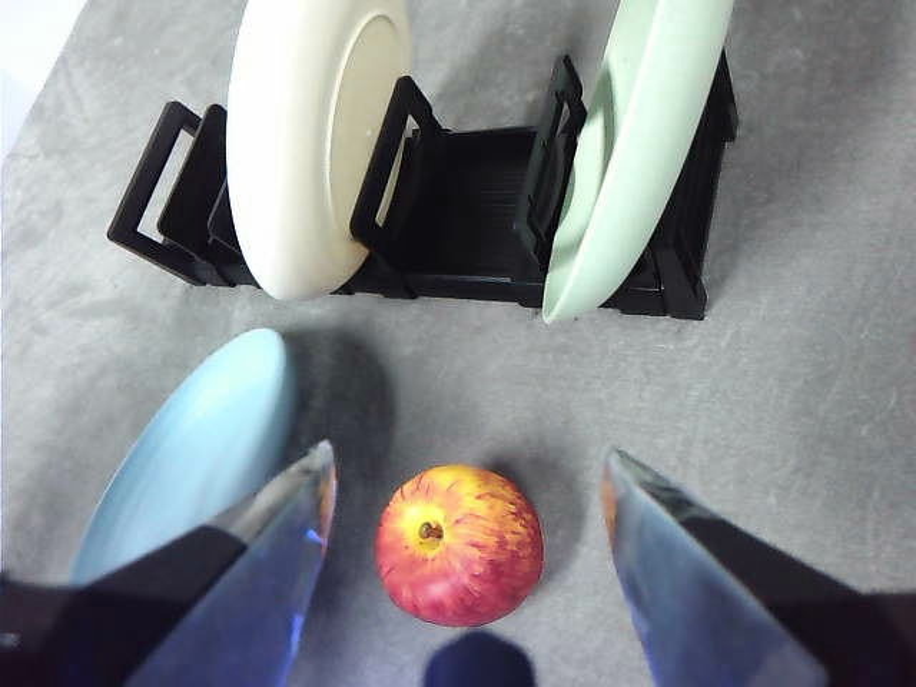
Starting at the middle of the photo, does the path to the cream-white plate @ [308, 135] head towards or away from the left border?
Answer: Towards.
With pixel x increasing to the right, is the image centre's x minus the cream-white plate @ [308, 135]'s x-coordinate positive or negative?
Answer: Positive.
